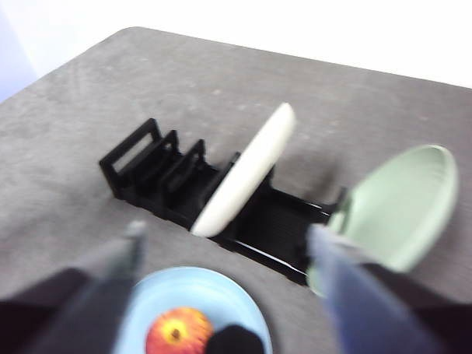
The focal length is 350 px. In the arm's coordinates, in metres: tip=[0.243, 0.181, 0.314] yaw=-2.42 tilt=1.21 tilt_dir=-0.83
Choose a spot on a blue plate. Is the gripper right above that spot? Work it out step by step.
Blue plate: pixel (231, 304)
Where the gripper would land: below the image
Error right in the image ~ -0.008 m
Error up in the image ~ 0.119 m
Image right, in the arm's axes = (cos(yaw), sin(yaw)) = (cos(-2.42), sin(-2.42)) = (-0.751, -0.661)
Image up, in the arm's axes = (-sin(yaw), cos(yaw)) = (0.661, -0.751)
Move = error right * image right + error up * image up = -0.008 * (-0.751, -0.661) + 0.119 * (0.661, -0.751) = (0.085, -0.084) m
Target = tip + move = (0.243, 0.181) + (0.085, -0.084) = (0.328, 0.097) m
Distance to move = sqrt(0.085**2 + (-0.084)**2) = 0.120 m
Lined up (within 0.02 m)? 0.120 >= 0.02, so no
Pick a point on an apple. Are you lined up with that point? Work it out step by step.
Apple: pixel (178, 331)
Where the gripper would land: below the image
Error right in the image ~ -0.057 m
Error up in the image ~ 0.065 m
Image right, in the arm's axes = (cos(yaw), sin(yaw)) = (cos(-2.42), sin(-2.42)) = (-0.751, -0.661)
Image up, in the arm's axes = (-sin(yaw), cos(yaw)) = (0.661, -0.751)
Move = error right * image right + error up * image up = -0.057 * (-0.751, -0.661) + 0.065 * (0.661, -0.751) = (0.086, -0.011) m
Target = tip + move = (0.243, 0.181) + (0.086, -0.011) = (0.329, 0.170) m
Distance to move = sqrt(0.086**2 + (-0.011)**2) = 0.087 m
Lined up (within 0.02 m)? 0.087 >= 0.02, so no
